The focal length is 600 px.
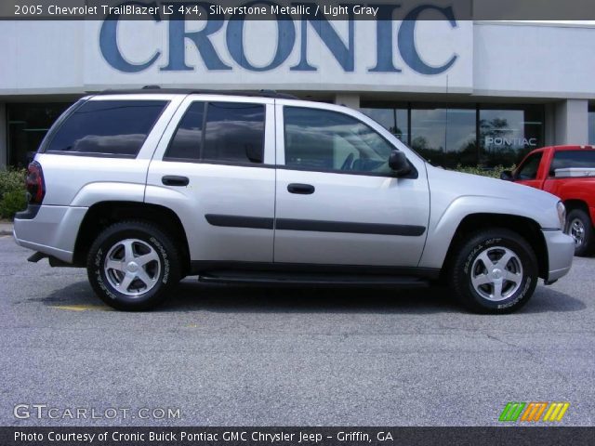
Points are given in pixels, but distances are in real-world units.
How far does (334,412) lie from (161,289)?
2.54 m

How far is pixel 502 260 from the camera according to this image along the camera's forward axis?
5.59 metres

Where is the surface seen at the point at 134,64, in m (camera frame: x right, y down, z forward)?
(-4.49, -4.37, 16.50)

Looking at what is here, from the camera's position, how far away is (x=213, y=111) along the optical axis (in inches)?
222

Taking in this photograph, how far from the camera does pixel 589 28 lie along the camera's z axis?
1748cm

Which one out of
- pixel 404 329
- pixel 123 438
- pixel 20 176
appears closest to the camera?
pixel 123 438

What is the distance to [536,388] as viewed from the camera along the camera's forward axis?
3.84 m

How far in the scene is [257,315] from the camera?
18.5ft

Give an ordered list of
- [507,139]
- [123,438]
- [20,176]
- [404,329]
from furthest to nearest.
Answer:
[507,139], [20,176], [404,329], [123,438]

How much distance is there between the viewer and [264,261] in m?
5.50

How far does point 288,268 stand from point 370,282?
0.76 m

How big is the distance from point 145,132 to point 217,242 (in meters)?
1.24

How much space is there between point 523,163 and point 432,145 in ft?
26.2

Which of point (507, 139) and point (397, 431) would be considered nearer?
point (397, 431)

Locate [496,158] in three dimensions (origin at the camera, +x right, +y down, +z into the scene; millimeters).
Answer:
(6381, -2067, 19172)

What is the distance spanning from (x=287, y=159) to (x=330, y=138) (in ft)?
1.50

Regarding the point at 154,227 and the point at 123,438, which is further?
the point at 154,227

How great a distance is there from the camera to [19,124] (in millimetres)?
19625

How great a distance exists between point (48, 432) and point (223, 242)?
2473 millimetres

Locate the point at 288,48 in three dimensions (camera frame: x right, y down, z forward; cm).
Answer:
(-24, -479, 1645)

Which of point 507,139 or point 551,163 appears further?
point 507,139

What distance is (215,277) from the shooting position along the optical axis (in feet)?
18.0

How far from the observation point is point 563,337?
4988 millimetres
